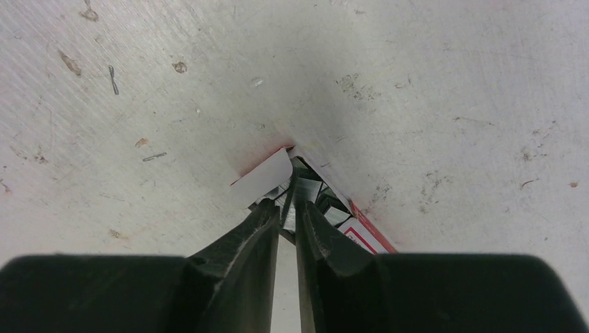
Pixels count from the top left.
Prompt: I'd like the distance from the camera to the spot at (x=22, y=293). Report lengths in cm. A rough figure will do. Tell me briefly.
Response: Looks like 3 cm.

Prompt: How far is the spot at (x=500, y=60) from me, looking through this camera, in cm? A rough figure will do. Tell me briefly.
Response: About 13 cm.

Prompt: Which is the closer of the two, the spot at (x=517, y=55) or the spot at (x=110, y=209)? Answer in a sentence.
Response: That's the spot at (x=517, y=55).

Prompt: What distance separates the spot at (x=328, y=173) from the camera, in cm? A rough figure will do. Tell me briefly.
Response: Roughly 16 cm from the viewpoint.

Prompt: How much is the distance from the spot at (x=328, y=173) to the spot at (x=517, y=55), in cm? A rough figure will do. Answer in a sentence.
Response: That's roughly 10 cm.

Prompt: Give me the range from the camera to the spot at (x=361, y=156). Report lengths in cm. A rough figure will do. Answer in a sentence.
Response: That's 16 cm.

